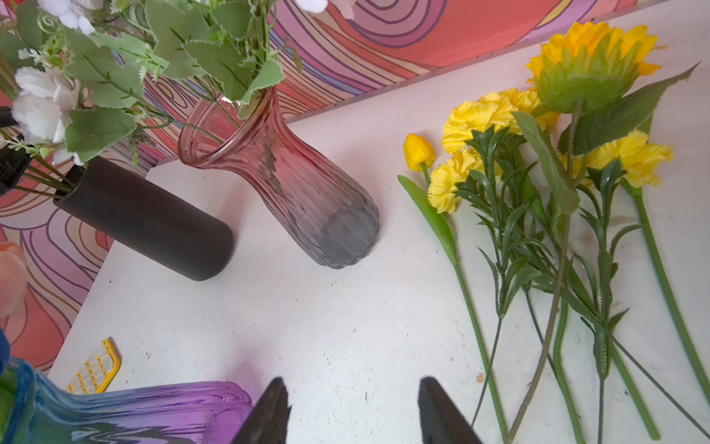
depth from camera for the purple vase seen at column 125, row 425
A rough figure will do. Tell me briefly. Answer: I'd say 255 mm.
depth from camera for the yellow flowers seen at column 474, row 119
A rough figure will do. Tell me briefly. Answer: I'd say 293 mm.
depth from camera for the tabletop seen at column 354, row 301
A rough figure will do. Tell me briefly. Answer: I'd say 366 mm.
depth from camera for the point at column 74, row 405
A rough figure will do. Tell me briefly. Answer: I'd say 229 mm.
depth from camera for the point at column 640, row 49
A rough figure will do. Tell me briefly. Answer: I'd say 229 mm.
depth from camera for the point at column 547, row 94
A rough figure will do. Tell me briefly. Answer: I'd say 276 mm.
